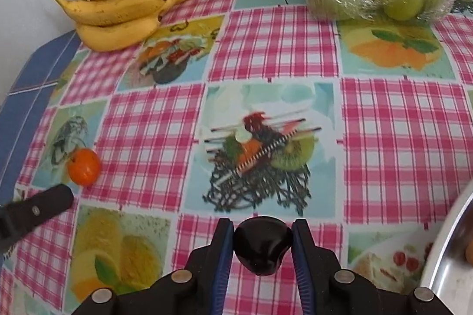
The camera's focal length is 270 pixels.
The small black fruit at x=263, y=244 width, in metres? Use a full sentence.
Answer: Edge to edge, the small black fruit at x=263, y=244 spans 0.024 metres.
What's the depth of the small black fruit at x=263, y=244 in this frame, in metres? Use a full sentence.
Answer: The z-distance from the camera to the small black fruit at x=263, y=244 is 0.107 metres.
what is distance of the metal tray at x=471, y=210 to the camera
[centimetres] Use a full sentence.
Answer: The distance from the camera to the metal tray at x=471, y=210 is 13.4 centimetres.
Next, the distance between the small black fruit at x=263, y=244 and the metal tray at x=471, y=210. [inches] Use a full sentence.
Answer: As the crow flies, the small black fruit at x=263, y=244 to the metal tray at x=471, y=210 is 5.6 inches.
